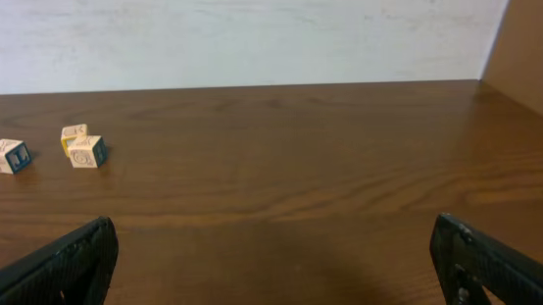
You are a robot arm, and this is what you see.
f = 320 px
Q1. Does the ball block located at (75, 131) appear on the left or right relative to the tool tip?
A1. Left

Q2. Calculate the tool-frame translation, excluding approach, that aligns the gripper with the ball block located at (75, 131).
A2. Left: 25.1 cm, down: 10.5 cm

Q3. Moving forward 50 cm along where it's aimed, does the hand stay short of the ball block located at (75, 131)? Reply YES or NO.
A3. NO

